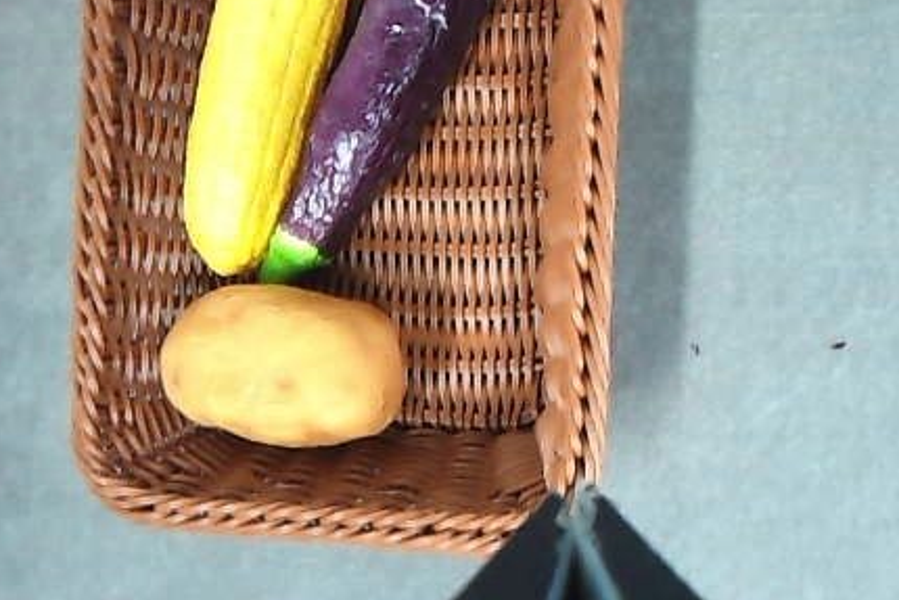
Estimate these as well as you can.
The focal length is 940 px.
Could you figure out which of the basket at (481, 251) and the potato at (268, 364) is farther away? the basket
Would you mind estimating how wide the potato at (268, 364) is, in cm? ~5.3 centimeters
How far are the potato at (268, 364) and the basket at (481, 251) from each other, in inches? ~3.7 inches
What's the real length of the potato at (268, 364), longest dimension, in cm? ~8.4 centimeters
